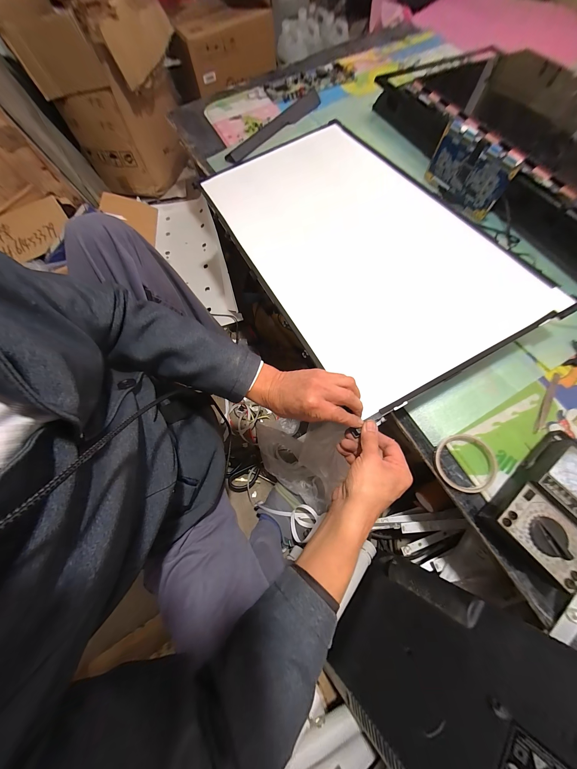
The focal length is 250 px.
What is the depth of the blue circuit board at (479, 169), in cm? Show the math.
Edges: (436, 148), (502, 194)
Physical size parallel to the image plane ≈ 17.8 cm
Size in pixels = sqrt((502 - 436)^2 + (194 - 148)^2) = 80 px
Distance from the camera = focal length * physical size / size in pixels = 250 * 17.8 / 80 = 55.6 cm
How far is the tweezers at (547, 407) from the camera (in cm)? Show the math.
Edges: (556, 373), (537, 432)
Physical size parallel to the image plane ≈ 10.4 cm
Size in pixels = sqrt((556 - 537)^2 + (432 - 373)^2) = 62 px
Distance from the camera = focal length * physical size / size in pixels = 250 * 10.4 / 62 = 41.9 cm
